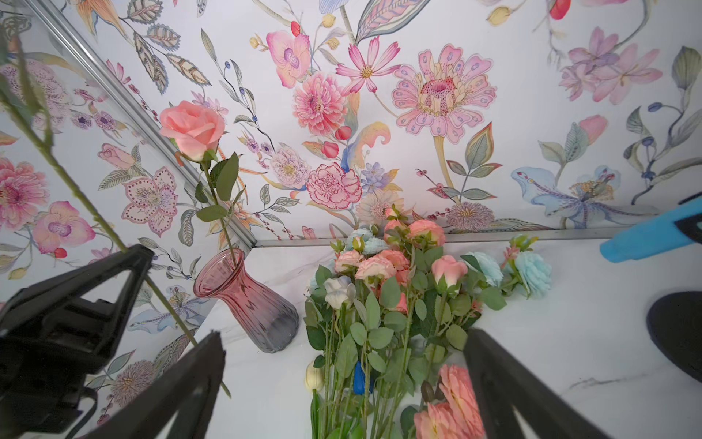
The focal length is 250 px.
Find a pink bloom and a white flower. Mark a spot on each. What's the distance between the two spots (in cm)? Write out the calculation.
Pink bloom: pixel (152, 195), depth ≈ 68.0 cm
White flower: pixel (340, 287), depth ≈ 45.1 cm
Difference in the image plane ≈ 55.0 cm
Depth difference = 68.0 - 45.1 = 22.9 cm
Distance = sqrt(difference in the image plane^2 + depth difference^2) = sqrt(55.0^2 + 22.9^2) = 59.6 cm
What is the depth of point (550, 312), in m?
0.367
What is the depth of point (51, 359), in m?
0.168
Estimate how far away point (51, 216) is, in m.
0.522
